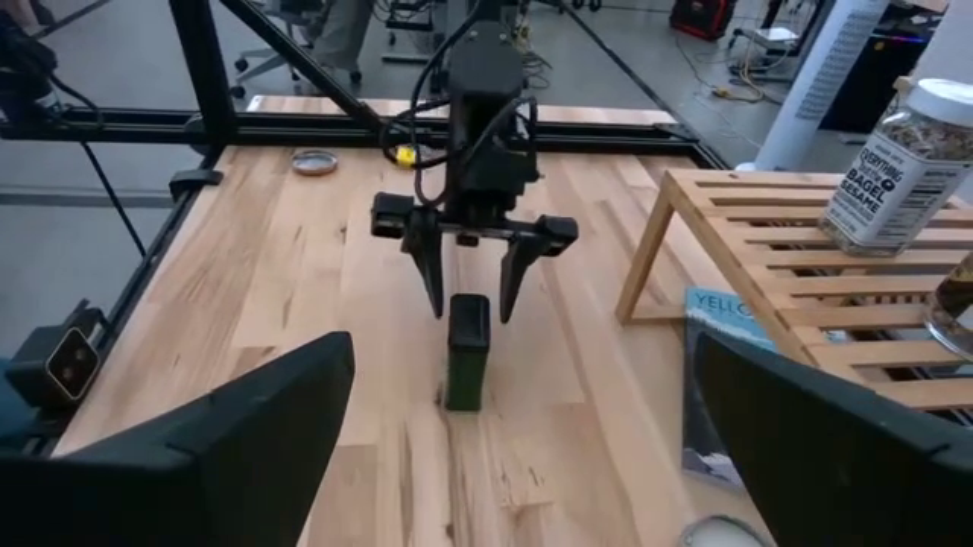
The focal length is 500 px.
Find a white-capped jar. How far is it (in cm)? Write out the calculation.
Pixel: (906, 173)
Edge pixels: (869, 136), (946, 200)
Span in pixels = √((946 - 869)² + (200 - 136)²) = 100 px
Real span ≈ 5.9 cm
Distance = focal length × real span / span in pixels = 500 × 5.9 / 100 = 29.5 cm
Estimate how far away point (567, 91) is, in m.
2.94
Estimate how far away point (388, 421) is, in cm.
39.8
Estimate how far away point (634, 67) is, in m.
3.40
